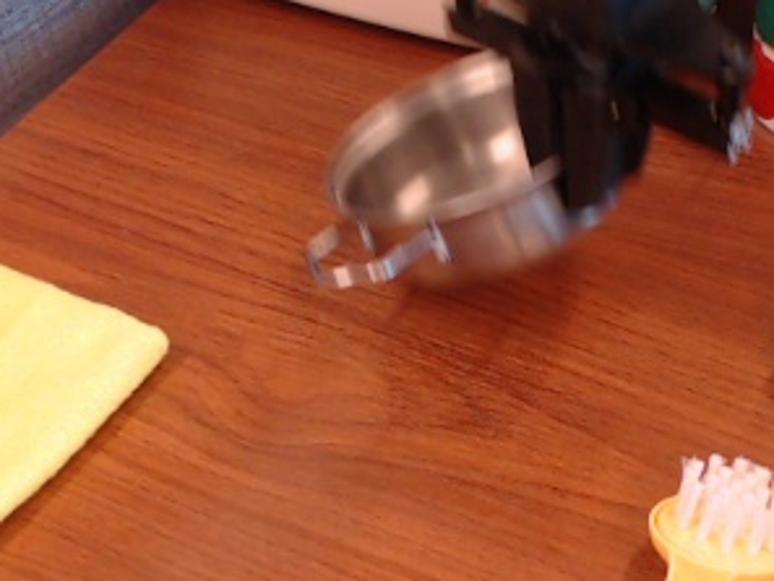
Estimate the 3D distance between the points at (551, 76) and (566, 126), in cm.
2.3
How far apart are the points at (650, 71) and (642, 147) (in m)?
0.037
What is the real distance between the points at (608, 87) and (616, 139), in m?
0.015
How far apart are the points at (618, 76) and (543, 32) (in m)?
0.027
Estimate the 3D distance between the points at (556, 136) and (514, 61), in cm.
2.8
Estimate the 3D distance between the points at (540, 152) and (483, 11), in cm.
4.4
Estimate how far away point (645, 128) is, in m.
0.445
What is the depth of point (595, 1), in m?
0.411
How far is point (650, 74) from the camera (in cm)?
43.2
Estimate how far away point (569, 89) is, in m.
0.453
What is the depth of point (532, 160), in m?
0.466
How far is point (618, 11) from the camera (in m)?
0.415
